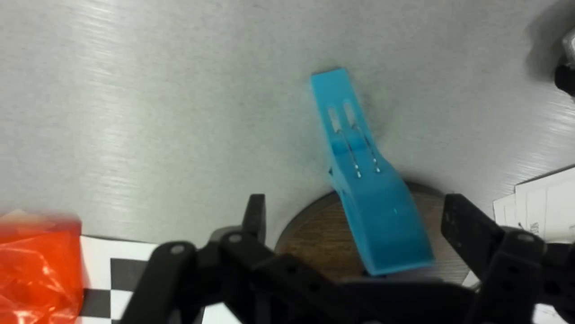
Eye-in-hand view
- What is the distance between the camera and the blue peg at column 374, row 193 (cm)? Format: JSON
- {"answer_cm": 14.3}
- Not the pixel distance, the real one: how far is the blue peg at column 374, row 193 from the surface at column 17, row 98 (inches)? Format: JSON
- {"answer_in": 8.2}
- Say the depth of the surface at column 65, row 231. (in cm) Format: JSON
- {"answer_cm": 24.0}
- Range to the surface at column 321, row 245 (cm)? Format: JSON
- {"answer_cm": 25.3}
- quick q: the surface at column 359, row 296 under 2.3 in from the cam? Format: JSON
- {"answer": false}
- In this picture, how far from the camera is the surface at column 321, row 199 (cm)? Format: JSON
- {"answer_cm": 24.5}
